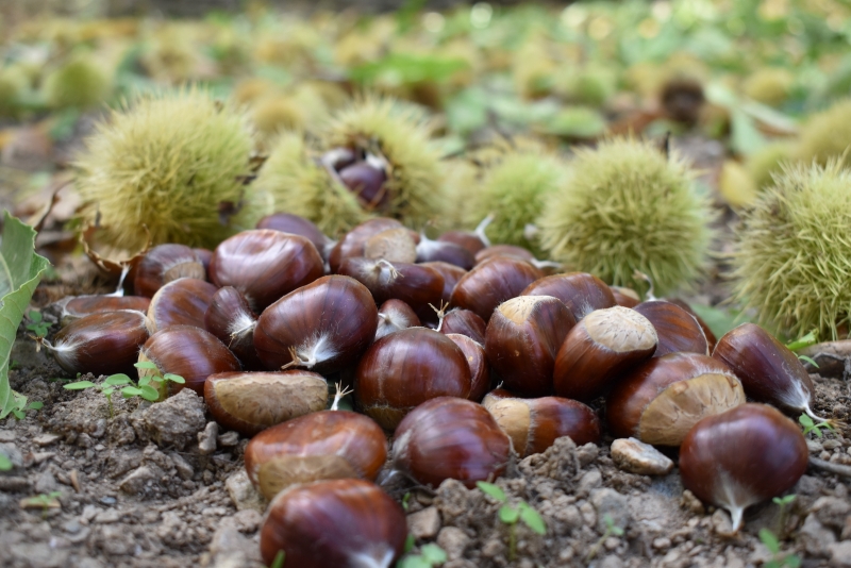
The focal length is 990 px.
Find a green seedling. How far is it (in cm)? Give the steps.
Pixel: (514, 516)
Edge pixels: (483, 481), (539, 534)
Size in pixels = √((539 - 483)² + (534 - 481)²) = 77 px
Actual size ≈ 1.7 cm
Distance = focal length · actual size / size in pixels = 990 · 1.7 / 77 = 21.9 cm
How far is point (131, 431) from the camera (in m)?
0.255
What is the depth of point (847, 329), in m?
0.301
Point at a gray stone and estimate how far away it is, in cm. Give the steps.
Pixel: (639, 457)
Edge pixels: (612, 448), (672, 468)
Size in pixels = √((672 - 612)² + (468 - 448)²) = 63 px
Actual size ≈ 1.6 cm
Distance = focal length · actual size / size in pixels = 990 · 1.6 / 63 = 25.1 cm
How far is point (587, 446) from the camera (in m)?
0.247
